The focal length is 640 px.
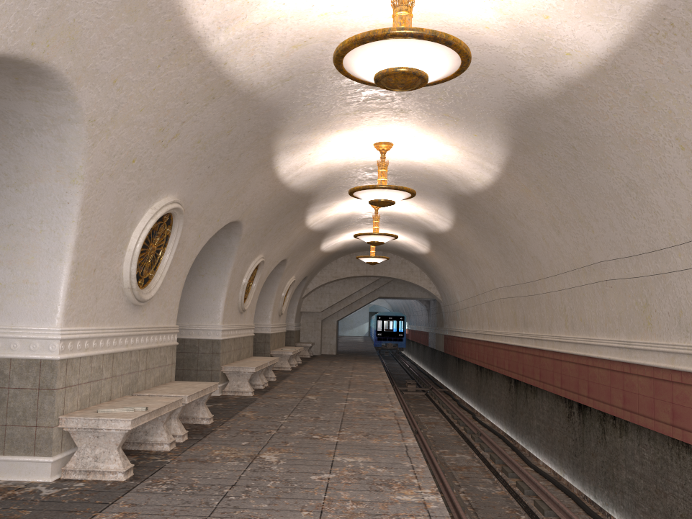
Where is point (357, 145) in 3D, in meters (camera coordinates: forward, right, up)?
(9.52, 0.17, 1.70)

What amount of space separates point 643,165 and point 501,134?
7.14 ft

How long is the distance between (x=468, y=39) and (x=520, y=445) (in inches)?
352

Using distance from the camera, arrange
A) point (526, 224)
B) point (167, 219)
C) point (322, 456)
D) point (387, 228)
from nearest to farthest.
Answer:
1. point (322, 456)
2. point (167, 219)
3. point (526, 224)
4. point (387, 228)

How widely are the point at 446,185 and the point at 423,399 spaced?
11.4 metres

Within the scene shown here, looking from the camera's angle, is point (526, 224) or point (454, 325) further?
point (454, 325)

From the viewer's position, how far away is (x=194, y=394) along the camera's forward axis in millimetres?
7187

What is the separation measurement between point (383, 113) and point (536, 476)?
6.23 m

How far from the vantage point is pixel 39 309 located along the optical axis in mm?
5251

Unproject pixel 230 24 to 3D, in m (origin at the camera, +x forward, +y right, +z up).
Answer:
(4.99, -0.90, 1.83)

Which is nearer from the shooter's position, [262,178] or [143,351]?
[143,351]

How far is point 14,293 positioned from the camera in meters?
5.27

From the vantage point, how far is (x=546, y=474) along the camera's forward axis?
10.0m

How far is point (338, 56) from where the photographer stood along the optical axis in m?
4.58

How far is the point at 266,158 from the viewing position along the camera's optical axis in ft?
27.8

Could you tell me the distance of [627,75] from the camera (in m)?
5.15

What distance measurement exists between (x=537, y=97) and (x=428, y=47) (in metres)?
2.48

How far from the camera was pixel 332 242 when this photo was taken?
1918 centimetres

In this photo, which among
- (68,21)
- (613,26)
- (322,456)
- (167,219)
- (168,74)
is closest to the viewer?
(68,21)

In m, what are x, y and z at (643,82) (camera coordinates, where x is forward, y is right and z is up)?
(5.06, 2.35, 1.40)

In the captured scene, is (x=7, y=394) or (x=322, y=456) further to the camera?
(x=322, y=456)

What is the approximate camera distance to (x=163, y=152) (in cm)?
602

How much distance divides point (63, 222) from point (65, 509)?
7.23 ft
